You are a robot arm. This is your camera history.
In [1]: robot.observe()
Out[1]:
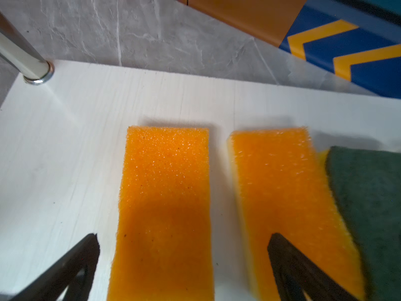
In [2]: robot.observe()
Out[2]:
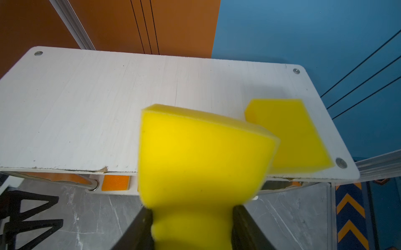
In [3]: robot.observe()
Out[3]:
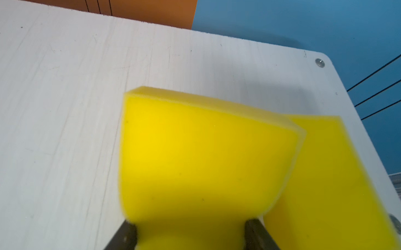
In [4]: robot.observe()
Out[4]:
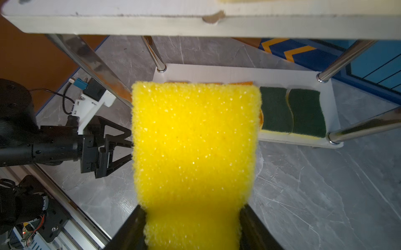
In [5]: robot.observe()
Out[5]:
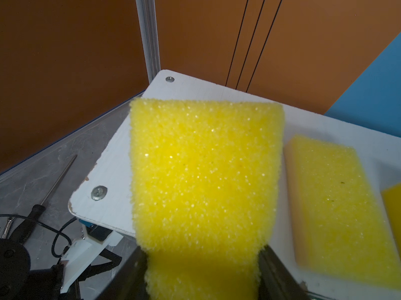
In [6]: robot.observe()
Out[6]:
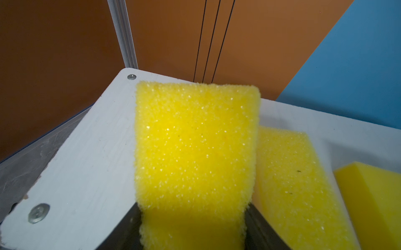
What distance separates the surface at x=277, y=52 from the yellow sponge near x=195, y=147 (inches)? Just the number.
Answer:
14.6
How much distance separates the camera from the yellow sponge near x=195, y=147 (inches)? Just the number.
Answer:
2.7
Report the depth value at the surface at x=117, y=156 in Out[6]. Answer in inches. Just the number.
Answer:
5.3
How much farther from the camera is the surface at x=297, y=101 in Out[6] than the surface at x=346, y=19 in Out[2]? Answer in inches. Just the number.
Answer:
4.8
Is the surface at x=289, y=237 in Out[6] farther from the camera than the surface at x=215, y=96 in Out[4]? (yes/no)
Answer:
Yes.
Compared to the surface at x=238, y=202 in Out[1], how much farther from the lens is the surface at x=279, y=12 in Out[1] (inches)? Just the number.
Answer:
6.1
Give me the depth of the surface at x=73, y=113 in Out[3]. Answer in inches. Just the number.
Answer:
5.2
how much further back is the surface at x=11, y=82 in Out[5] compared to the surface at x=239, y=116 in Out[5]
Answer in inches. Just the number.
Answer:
13.8
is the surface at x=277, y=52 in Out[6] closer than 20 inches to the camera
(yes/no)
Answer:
Yes.
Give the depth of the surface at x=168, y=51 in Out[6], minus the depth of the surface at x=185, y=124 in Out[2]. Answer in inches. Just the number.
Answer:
18.1
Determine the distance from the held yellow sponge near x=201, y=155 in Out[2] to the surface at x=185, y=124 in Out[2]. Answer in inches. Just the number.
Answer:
0.7
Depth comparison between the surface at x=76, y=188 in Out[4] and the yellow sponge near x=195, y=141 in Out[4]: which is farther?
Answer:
surface at x=76, y=188 in Out[4]
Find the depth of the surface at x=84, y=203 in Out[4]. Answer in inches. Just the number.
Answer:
15.9
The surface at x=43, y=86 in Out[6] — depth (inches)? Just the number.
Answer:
17.6
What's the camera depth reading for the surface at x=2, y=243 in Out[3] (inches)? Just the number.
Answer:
3.8
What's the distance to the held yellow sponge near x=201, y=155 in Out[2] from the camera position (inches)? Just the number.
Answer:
2.8
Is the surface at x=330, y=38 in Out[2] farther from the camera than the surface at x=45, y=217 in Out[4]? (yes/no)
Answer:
No.
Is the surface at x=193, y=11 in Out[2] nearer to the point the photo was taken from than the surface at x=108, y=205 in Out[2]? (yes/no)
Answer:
Yes.
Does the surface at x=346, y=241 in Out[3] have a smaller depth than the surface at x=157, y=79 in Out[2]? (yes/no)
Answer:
Yes.
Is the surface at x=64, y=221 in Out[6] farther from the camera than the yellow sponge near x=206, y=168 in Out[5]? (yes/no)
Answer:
Yes.
